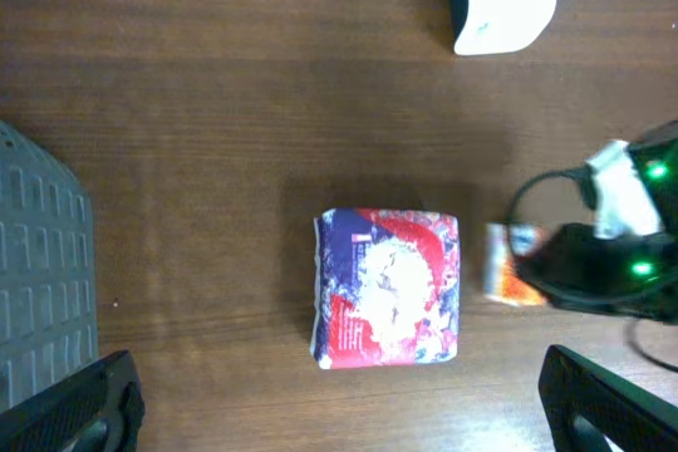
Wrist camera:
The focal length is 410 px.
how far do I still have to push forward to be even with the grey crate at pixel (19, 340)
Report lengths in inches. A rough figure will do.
4 inches
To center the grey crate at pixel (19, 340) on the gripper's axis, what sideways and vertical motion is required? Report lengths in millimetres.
183 millimetres to the left and 86 millimetres down
